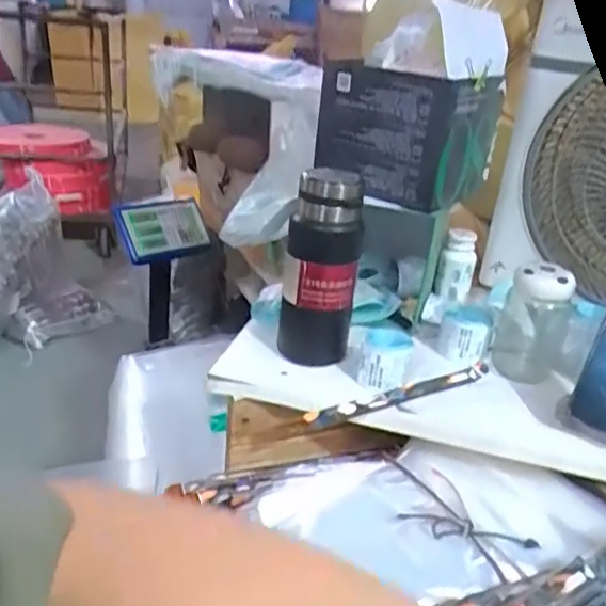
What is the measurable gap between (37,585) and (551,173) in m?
0.784

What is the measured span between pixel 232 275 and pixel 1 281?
0.727m

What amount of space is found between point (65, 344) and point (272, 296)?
126.5 centimetres

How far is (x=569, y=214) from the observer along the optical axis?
81.8 centimetres

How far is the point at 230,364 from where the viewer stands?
0.707 m

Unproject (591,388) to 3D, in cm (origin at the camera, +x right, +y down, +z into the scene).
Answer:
(28.5, 8.5, 63.1)

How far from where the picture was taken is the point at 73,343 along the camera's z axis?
74.62 inches

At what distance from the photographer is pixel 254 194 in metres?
1.410

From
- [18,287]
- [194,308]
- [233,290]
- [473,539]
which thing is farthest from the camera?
[233,290]

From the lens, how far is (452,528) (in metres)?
0.586

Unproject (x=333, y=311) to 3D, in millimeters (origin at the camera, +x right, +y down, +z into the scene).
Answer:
(33, 9, 694)

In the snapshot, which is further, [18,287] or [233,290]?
[233,290]

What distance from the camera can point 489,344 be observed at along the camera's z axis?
75.4cm

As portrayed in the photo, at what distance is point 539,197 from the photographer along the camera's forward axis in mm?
832

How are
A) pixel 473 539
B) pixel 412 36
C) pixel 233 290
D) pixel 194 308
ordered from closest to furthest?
pixel 473 539 → pixel 412 36 → pixel 194 308 → pixel 233 290

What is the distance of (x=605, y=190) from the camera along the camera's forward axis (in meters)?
0.775

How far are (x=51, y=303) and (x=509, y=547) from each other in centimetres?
166.1

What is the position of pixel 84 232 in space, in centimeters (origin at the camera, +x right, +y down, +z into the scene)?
(-74.2, -24.1, 216.9)

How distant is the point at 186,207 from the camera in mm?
1585

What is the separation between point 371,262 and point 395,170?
15.8 centimetres

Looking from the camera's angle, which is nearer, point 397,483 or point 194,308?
point 397,483

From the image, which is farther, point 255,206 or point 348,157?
point 255,206

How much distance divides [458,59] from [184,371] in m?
0.773
